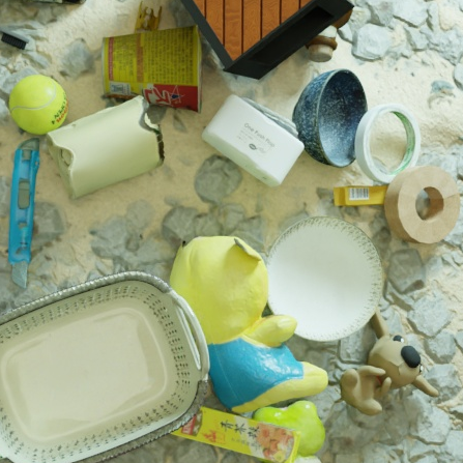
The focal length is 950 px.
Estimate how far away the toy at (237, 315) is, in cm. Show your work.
Opposite edges: (197, 237), (280, 403)
Actual size: about 20.8 cm
Size in the image = sqrt((280 - 197)^2 + (403 - 237)^2) = 186 px
Distance = focal length * actual size / size in the image = 950 * 20.8 / 186 = 106.2 cm
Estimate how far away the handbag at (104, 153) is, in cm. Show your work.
Opposite edges: (58, 166), (159, 127)
Actual size: about 12.0 cm
Size in the image = sqrt((159 - 58)^2 + (166 - 127)^2) = 108 px
Distance = focal length * actual size / size in the image = 950 * 12.0 / 108 = 105.6 cm
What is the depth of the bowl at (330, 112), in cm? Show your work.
Opposite edges: (336, 69), (336, 167)
Actual size: about 11.6 cm
Size in the image = 167 - 69 = 98 px
Distance = focal length * actual size / size in the image = 950 * 11.6 / 98 = 112.4 cm
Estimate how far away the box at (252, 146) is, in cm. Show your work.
Opposite edges: (217, 111), (294, 164)
Actual size: about 10.8 cm
Size in the image = sqrt((294 - 217)^2 + (164 - 111)^2) = 93 px
Distance = focal length * actual size / size in the image = 950 * 10.8 / 93 = 110.3 cm
